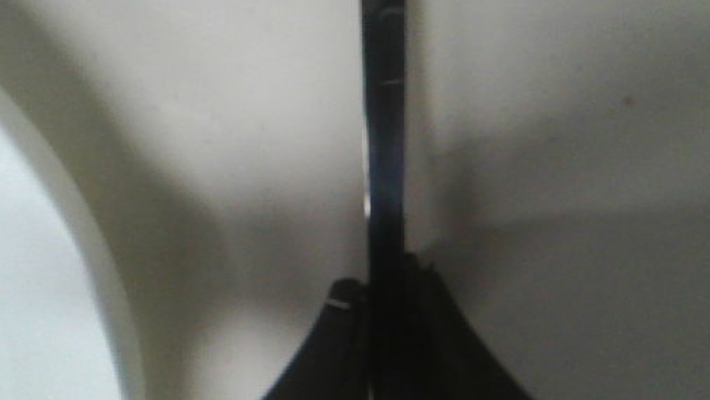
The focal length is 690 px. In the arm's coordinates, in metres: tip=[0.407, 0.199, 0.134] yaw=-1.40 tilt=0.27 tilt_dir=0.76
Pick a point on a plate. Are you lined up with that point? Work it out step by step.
Plate: pixel (35, 378)
Spot straight below the gripper: (401, 312)
Error right in the picture ~ -0.068 m
Error up in the picture ~ -0.013 m
Picture right, in the arm's axes = (cos(yaw), sin(yaw)) = (cos(-1.40), sin(-1.40)) = (0.170, -0.985)
Picture up, in the arm's axes = (-sin(yaw), cos(yaw)) = (0.985, 0.170)
Move = error right * picture right + error up * picture up = -0.068 * (0.170, -0.985) + (-0.013) * (0.985, 0.170) = (-0.024, 0.065) m
Goal = tip + move = (0.407, 0.199) + (-0.024, 0.065) = (0.383, 0.264) m
Distance to move = sqrt((-0.024)**2 + 0.065**2) = 0.069 m
Lined up (within 0.02 m)? 0.069 >= 0.02, so no
